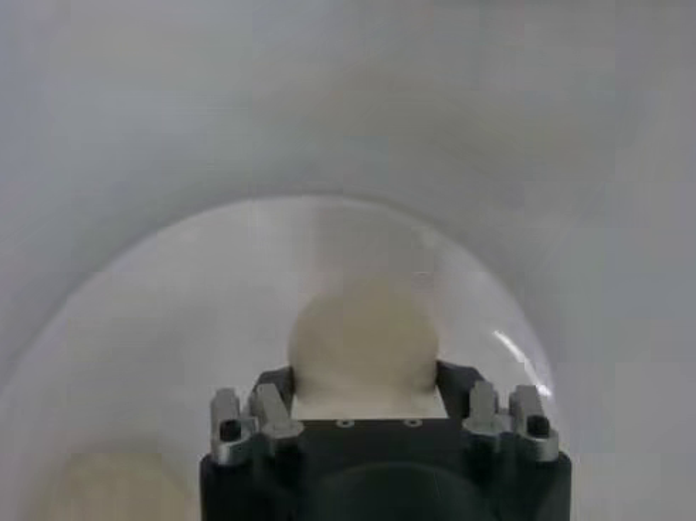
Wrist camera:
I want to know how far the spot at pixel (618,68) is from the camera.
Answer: About 30.3 cm.
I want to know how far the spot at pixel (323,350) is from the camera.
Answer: About 22.9 cm.
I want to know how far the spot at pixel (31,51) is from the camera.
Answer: About 22.2 cm.
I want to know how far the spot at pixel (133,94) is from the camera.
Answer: About 23.2 cm.
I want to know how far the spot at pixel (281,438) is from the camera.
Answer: About 14.8 cm.
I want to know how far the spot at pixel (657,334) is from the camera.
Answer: About 30.9 cm.
